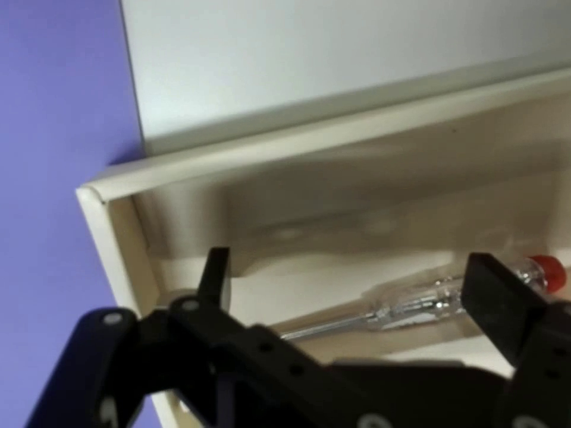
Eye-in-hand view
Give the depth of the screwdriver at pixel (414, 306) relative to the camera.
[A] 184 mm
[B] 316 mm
A

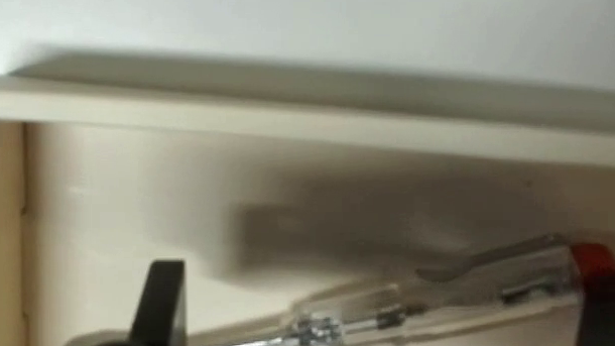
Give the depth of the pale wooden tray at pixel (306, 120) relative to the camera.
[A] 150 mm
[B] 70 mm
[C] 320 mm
A

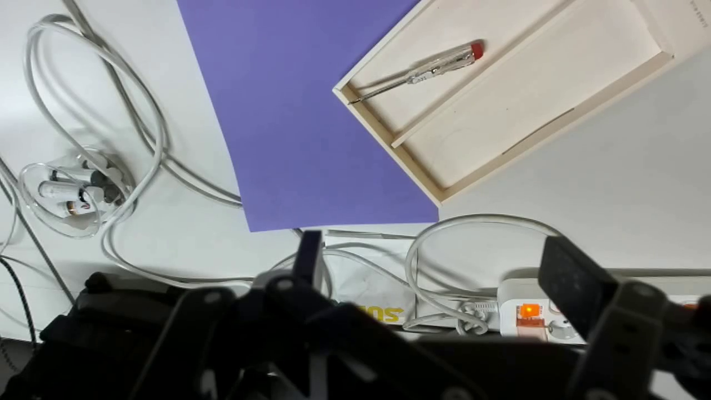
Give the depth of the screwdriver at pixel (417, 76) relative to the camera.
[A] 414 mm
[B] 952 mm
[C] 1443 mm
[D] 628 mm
A

